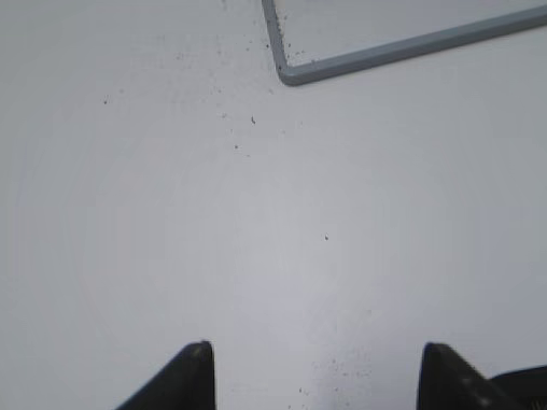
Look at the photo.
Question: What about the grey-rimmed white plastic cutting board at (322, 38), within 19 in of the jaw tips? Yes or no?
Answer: Yes.

